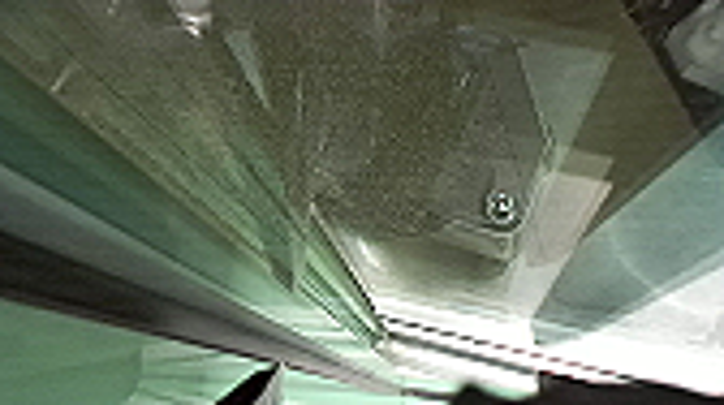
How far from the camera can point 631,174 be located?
0.508 feet

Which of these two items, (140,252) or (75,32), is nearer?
(75,32)

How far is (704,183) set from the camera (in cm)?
14.8

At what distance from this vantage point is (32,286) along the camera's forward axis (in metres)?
0.106

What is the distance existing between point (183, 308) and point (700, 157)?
0.206m

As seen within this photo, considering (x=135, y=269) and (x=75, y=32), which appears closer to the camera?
(x=75, y=32)

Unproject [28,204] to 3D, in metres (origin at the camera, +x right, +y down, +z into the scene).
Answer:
(-0.088, 0.001, 0.103)

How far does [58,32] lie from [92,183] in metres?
0.044

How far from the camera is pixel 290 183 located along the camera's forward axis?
179mm

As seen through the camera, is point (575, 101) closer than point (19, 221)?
No

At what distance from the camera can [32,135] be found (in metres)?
0.109

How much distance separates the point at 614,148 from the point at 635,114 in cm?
1.7

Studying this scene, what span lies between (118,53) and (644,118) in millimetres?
169

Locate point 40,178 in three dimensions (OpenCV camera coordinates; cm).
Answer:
(-9.1, -0.7, 11.0)

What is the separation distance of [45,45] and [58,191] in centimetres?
4.0

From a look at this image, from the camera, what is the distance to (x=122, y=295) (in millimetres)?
134

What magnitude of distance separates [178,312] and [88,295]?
0.138 ft

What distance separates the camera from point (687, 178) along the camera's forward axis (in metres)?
0.149

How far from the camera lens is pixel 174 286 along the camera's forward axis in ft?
0.516

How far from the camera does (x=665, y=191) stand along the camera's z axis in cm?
15.7

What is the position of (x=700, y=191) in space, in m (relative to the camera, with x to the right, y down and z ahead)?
(0.132, -0.004, 0.151)
